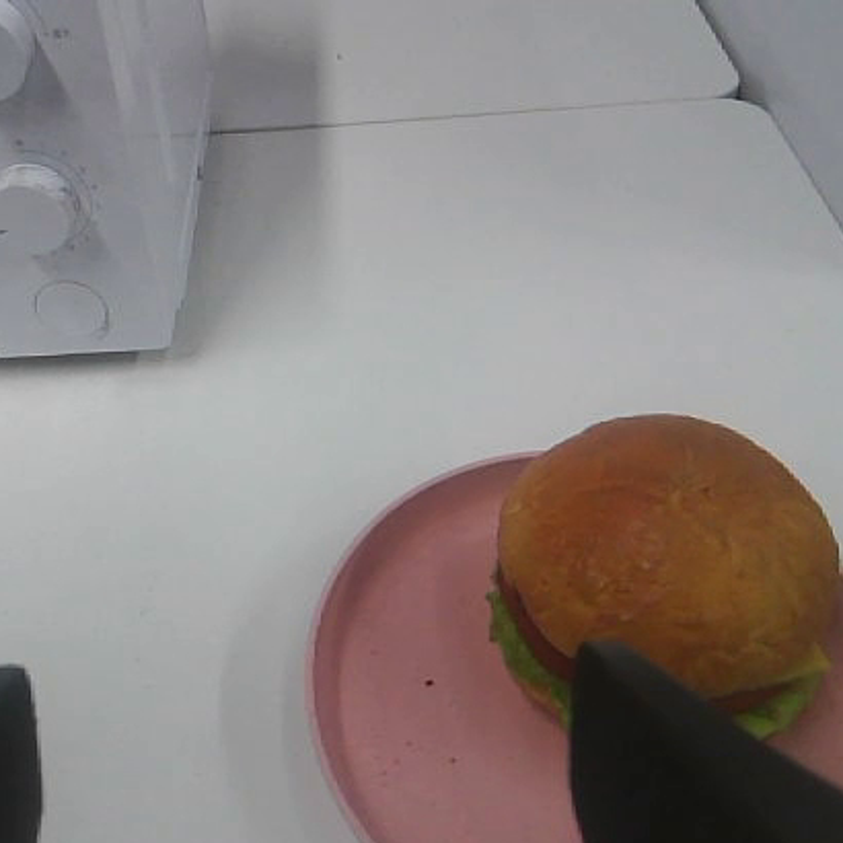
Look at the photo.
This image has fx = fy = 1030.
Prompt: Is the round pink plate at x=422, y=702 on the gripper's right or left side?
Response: right

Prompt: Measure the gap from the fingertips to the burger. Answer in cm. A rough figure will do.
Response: 23

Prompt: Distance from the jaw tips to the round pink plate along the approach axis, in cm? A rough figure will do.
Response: 23

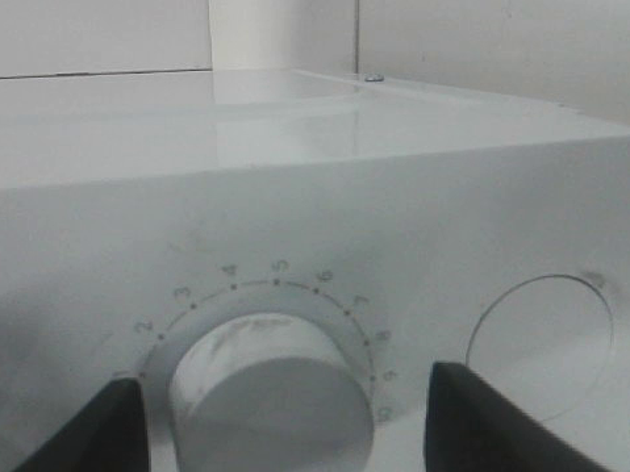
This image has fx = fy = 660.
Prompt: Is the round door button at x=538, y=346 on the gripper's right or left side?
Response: right

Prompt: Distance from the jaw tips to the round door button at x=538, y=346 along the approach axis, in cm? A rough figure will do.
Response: 2

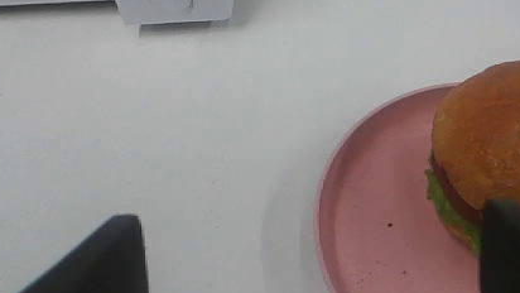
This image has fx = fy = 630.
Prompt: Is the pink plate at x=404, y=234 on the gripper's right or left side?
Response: right

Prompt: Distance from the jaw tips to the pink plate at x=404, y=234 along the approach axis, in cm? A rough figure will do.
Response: 23

